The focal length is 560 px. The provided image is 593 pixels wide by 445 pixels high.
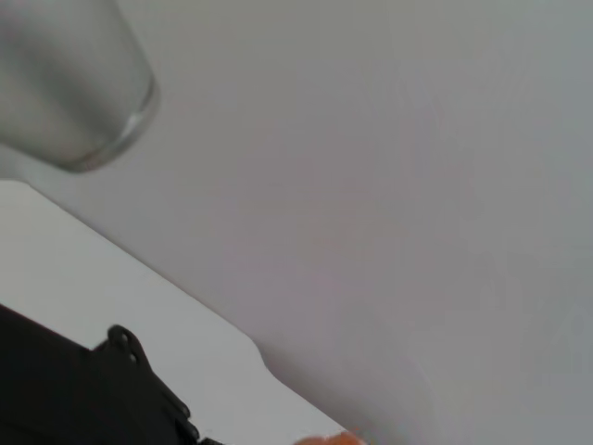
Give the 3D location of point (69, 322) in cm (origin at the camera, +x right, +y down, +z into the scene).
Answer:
(-19.8, 8.4, 48.1)

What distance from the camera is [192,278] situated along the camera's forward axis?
1.816ft

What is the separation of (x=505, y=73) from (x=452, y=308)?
0.165 meters

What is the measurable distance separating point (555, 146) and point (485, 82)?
0.188 ft

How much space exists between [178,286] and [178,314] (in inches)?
1.77

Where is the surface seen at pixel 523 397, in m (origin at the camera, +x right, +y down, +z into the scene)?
(0.153, 0.121, 0.394)

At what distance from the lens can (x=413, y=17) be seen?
1.197ft

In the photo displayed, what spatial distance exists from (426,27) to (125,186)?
13.64 inches

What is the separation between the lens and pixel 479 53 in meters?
0.349

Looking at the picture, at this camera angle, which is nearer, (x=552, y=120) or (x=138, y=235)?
(x=552, y=120)

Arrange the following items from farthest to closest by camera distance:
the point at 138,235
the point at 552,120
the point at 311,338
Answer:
1. the point at 138,235
2. the point at 311,338
3. the point at 552,120

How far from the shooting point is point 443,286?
0.404 meters

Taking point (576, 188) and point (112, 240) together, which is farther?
point (112, 240)

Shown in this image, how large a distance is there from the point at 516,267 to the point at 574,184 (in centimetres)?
6.5

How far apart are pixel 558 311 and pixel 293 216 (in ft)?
0.681

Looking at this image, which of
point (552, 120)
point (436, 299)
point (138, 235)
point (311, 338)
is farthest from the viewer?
point (138, 235)

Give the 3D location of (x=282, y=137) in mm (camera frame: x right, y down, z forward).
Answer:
(-17, -69, 448)

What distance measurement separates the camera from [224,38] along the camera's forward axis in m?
0.453

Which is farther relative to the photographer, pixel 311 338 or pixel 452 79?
pixel 311 338

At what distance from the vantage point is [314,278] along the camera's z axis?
0.467 m

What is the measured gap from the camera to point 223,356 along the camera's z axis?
0.498 meters

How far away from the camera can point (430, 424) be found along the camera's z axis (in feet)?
1.451

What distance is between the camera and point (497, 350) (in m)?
0.395
